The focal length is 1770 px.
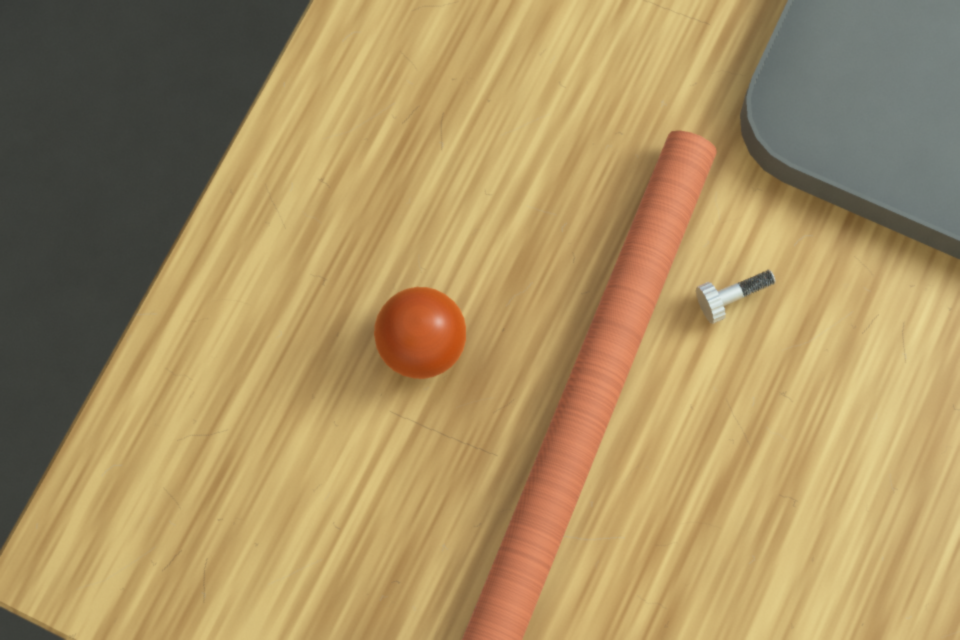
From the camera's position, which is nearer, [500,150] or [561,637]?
[561,637]

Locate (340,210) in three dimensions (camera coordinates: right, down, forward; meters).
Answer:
(-0.068, -0.053, 0.861)

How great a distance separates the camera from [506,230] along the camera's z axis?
0.86 m

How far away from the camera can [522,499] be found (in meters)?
0.80

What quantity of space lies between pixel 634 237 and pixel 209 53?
3.419 ft

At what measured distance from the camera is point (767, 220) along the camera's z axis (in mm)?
861

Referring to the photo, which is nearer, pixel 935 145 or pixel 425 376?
pixel 425 376

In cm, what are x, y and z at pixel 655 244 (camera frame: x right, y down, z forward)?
(8.2, -3.5, 83.0)

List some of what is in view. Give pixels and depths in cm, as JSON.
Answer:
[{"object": "ball", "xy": [420, 332], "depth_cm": 80.0}]

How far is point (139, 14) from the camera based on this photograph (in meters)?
1.80

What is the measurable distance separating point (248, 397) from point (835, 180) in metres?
0.30

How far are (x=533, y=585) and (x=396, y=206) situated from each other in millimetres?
199

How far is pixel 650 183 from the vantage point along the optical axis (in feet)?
2.77

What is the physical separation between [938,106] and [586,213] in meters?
0.18

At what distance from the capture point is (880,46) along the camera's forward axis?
883 millimetres

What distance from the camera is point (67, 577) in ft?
2.66

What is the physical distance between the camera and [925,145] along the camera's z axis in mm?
869
